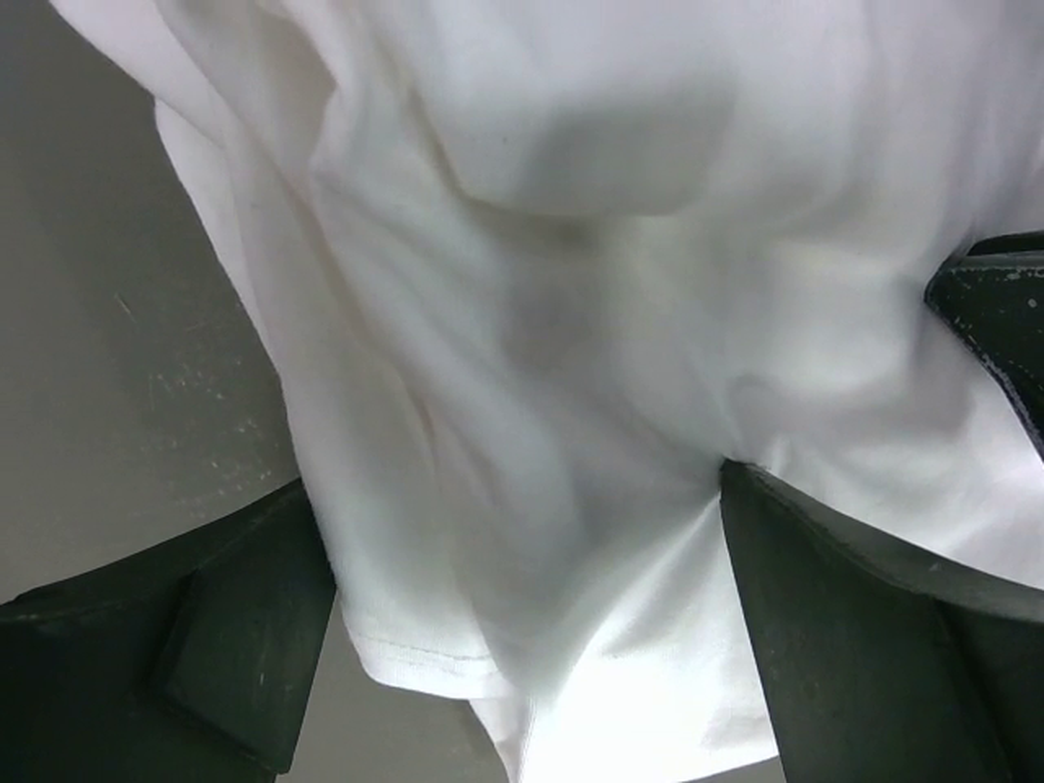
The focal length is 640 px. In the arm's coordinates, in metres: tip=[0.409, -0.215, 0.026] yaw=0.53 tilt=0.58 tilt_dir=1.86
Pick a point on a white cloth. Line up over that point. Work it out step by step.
White cloth: pixel (557, 253)
Going straight down, the gripper lands at: (534, 474)
Gap right in the image ≈ 0.004 m
Gap up in the image ≈ 0.052 m
Image right, in the arm's axes = (cos(yaw), sin(yaw)) = (cos(0.53), sin(0.53)) = (0.863, 0.506)
Image up, in the arm's axes = (-sin(yaw), cos(yaw)) = (-0.506, 0.863)
Move = gap right × image right + gap up × image up = 0.004 × (0.863, 0.506) + 0.052 × (-0.506, 0.863) = (-0.023, 0.047) m
Target = tip + move = (0.409, -0.215) + (-0.023, 0.047) = (0.386, -0.168) m
Distance to move = √((-0.023)² + 0.047²) = 0.052 m
Lined up before moving (within 0.02 m)? 0.052 ≥ 0.02, so no
